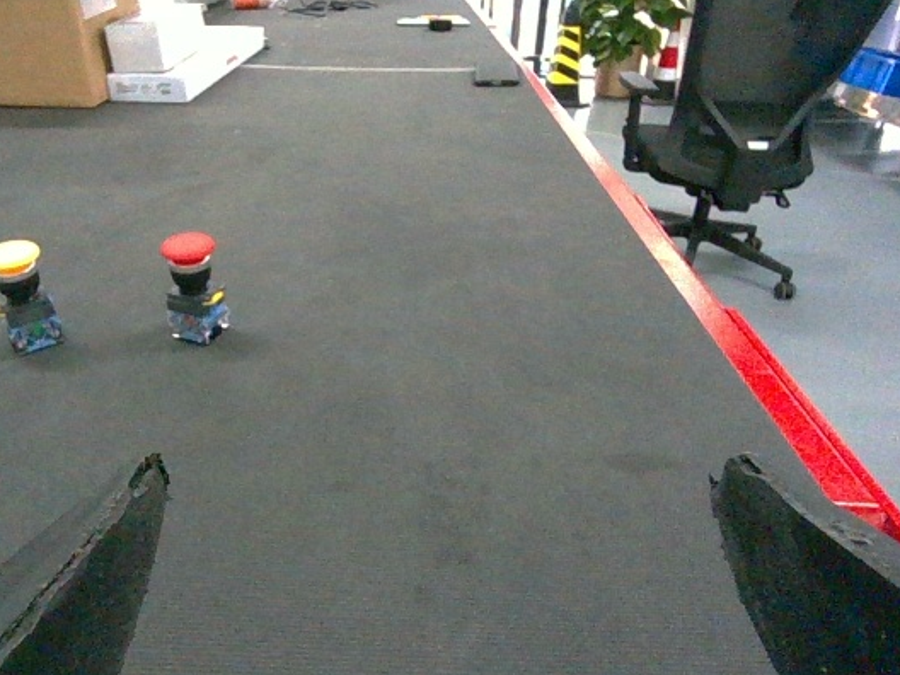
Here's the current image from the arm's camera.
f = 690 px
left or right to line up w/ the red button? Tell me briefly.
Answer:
Going by the photo, left.
